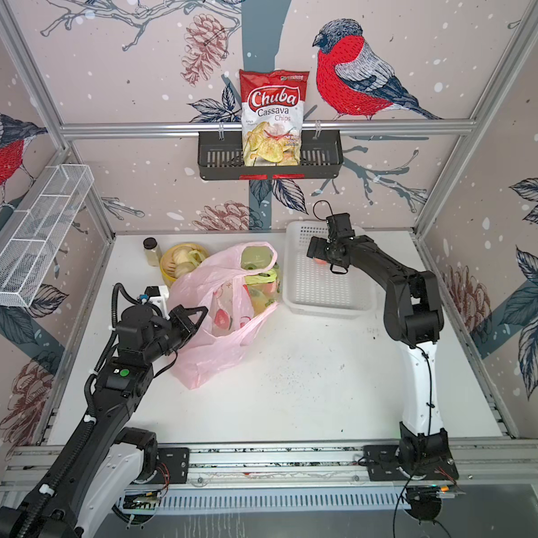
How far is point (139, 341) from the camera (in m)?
0.587
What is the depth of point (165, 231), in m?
1.271
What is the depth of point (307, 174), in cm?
93.0
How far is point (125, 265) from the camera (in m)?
1.135
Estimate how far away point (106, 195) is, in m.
1.154
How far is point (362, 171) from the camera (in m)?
1.117
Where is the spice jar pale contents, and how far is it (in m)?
(151, 246), 1.063 m
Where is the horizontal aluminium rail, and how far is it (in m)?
(383, 127), 0.955 m
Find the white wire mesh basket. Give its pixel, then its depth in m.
(34, 233), 0.800 m
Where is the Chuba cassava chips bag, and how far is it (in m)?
(272, 131), 0.870 m
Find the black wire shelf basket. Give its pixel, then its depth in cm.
(220, 154), 95.8 cm
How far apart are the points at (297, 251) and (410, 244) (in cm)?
43.3
